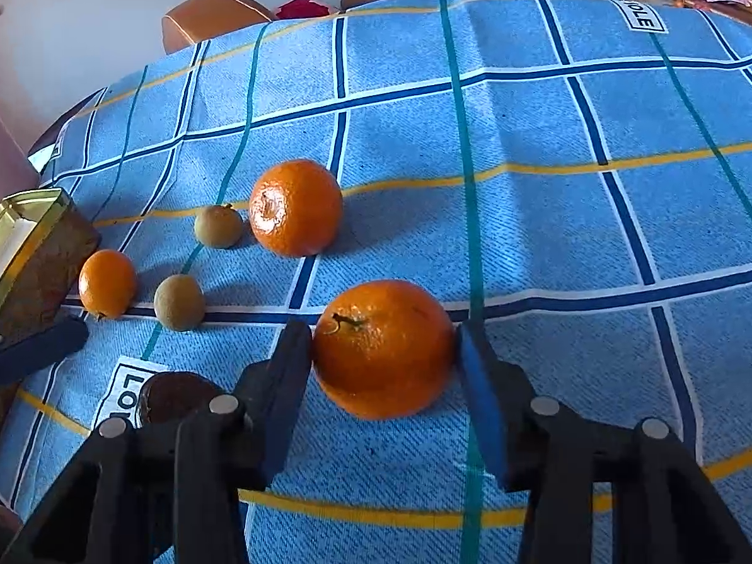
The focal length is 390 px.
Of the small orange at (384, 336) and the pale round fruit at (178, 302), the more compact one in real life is the pale round fruit.
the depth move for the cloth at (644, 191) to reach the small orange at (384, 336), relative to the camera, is closer
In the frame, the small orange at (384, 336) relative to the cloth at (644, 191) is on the left.
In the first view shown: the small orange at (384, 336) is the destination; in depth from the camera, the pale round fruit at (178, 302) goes closer
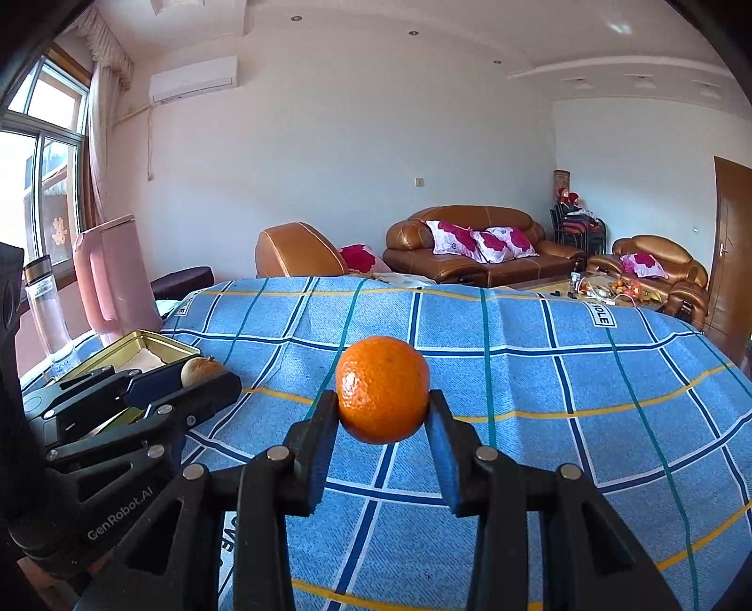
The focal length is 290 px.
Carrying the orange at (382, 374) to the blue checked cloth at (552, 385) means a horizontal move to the right in the frame.
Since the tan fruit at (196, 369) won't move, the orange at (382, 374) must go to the left in the image to meet it.
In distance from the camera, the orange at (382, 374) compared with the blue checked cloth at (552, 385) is closer.
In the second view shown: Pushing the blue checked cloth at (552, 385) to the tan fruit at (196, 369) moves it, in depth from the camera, closer
